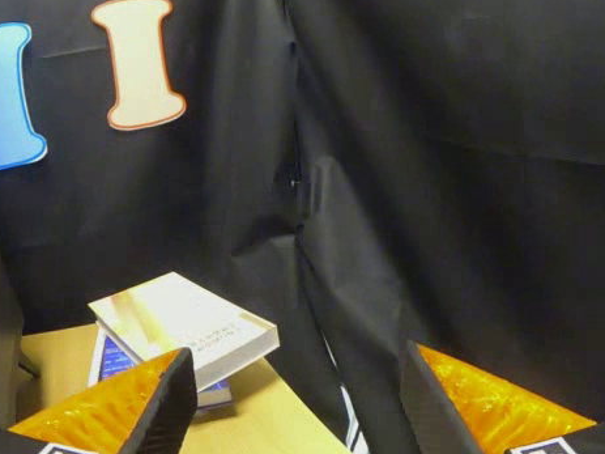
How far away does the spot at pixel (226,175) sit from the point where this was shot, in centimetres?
88.1

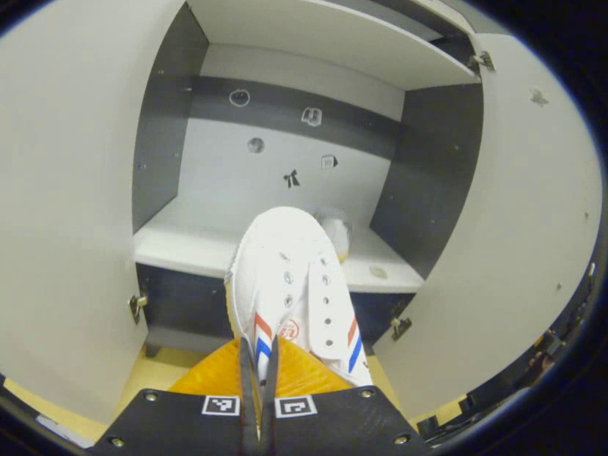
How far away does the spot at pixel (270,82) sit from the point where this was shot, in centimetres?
38.7

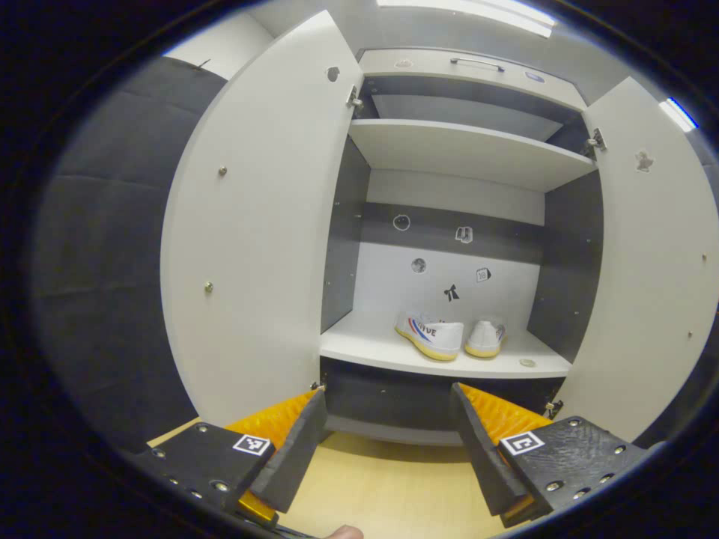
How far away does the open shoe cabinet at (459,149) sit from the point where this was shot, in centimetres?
40.3

